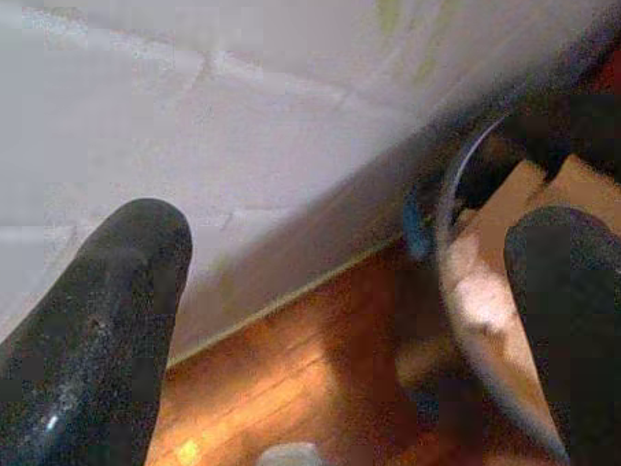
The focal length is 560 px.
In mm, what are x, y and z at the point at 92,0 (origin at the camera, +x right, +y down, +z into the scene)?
(-58, -62, 146)

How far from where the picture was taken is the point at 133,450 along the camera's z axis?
73mm

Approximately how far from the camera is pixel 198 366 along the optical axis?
56.9 cm

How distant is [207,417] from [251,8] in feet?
1.495

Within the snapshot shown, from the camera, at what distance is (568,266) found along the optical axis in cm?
8.2

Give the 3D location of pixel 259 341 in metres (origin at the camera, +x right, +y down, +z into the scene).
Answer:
(-0.053, 0.112, 0.584)

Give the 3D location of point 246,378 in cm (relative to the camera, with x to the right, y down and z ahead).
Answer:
(-6.5, 14.6, 56.9)

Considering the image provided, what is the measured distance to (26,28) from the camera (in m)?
0.142

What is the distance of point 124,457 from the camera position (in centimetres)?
7.0

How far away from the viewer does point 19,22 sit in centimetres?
13.9

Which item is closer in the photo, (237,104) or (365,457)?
(237,104)

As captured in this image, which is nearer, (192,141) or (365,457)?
(192,141)

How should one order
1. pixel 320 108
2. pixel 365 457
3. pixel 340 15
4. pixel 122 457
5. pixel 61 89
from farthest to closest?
pixel 365 457 > pixel 320 108 > pixel 340 15 > pixel 61 89 > pixel 122 457

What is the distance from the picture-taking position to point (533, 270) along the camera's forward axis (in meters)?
0.092

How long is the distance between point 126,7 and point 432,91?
22.7 cm

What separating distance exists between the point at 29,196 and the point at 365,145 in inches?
8.19

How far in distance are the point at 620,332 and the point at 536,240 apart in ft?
0.082

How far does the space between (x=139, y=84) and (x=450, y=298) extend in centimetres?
22.1

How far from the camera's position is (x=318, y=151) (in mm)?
317

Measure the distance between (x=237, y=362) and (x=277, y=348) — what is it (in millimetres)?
42

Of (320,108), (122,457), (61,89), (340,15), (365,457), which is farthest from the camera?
(365,457)

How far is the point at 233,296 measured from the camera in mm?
490

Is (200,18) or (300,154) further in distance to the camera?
(300,154)
